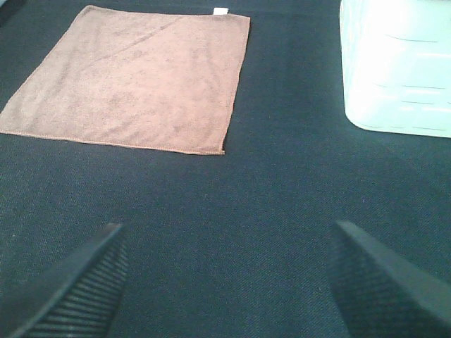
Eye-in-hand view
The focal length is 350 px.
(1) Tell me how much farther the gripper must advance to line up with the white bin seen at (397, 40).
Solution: About 10.8 inches.
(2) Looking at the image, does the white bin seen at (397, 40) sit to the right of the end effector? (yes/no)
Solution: Yes
